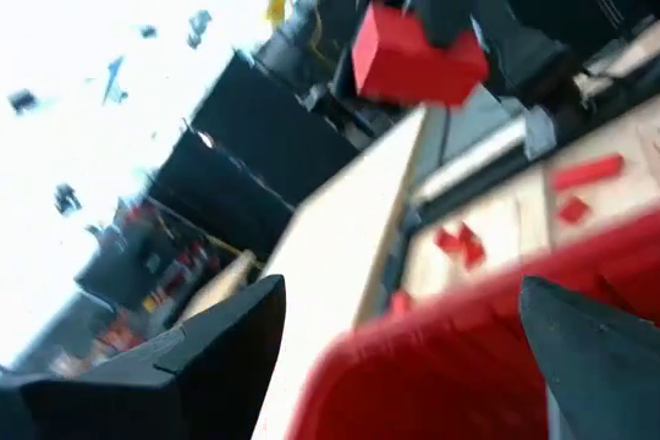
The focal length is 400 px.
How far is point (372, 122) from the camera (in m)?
4.404
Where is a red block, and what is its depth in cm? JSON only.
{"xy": [408, 72], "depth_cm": 19.5}
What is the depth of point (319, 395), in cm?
33.2
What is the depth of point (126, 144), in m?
3.820
